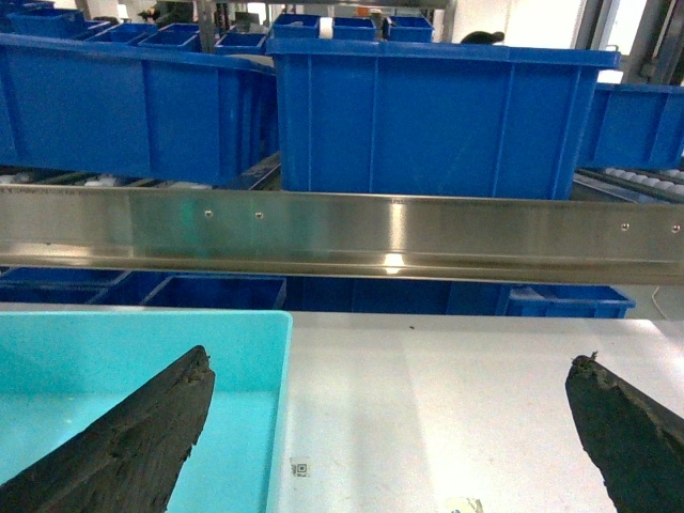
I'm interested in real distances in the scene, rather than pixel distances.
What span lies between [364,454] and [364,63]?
1.235ft

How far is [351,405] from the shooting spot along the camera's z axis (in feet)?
1.44

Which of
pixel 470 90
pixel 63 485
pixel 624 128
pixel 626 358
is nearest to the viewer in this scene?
pixel 63 485

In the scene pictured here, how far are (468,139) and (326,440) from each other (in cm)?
34.0

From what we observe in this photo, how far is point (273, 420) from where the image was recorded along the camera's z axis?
410 millimetres

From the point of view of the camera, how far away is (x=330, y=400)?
44.3 cm

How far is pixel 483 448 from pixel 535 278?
7.99 inches

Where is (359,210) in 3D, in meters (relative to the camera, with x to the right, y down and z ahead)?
(0.010, -0.059, 0.459)

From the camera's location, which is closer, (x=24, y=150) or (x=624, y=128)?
(x=24, y=150)

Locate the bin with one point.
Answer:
[129, 354]

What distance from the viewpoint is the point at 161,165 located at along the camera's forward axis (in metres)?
0.60

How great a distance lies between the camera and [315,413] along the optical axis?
0.43 meters

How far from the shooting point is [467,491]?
1.187 feet

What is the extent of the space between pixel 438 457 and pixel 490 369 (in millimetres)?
145

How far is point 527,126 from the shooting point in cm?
44.8

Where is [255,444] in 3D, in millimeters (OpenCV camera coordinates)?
(-85, 162, 387)

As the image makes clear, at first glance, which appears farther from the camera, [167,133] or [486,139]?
[167,133]

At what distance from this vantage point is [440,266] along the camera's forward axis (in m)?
0.49

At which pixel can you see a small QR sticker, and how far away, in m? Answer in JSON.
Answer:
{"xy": [300, 466], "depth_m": 0.375}
